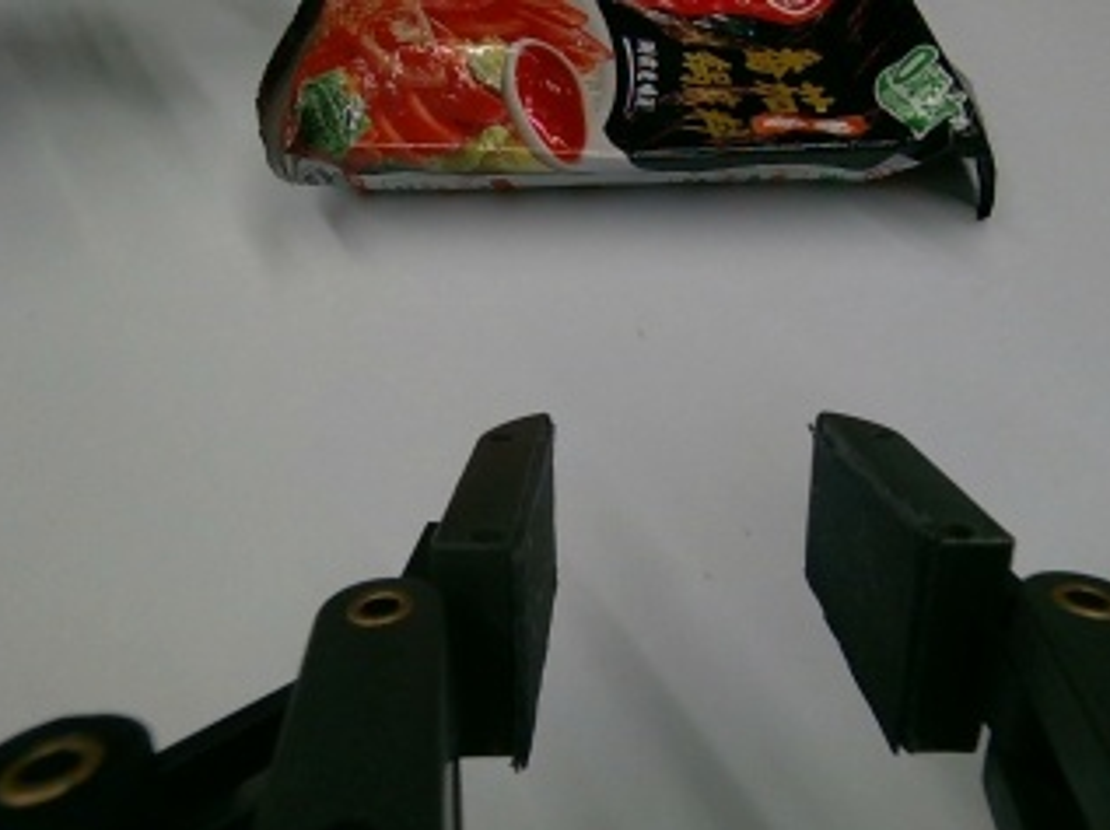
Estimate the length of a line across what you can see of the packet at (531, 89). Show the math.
Actual span: about 20.1 cm
Edges: (264, 77), (978, 110)
Span in pixels = sqrt((978 - 264)^2 + (110 - 77)^2) = 715 px
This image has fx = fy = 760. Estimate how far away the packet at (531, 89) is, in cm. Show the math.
Depth = focal length * actual span / span in pixels = 760 * 20.1 / 715 = 21.4 cm
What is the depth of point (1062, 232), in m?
0.215
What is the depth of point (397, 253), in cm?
22.1
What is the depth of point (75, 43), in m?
0.301
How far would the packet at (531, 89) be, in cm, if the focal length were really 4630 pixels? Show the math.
Depth = focal length * actual span / span in pixels = 4630 * 20.1 / 715 = 130.2 cm
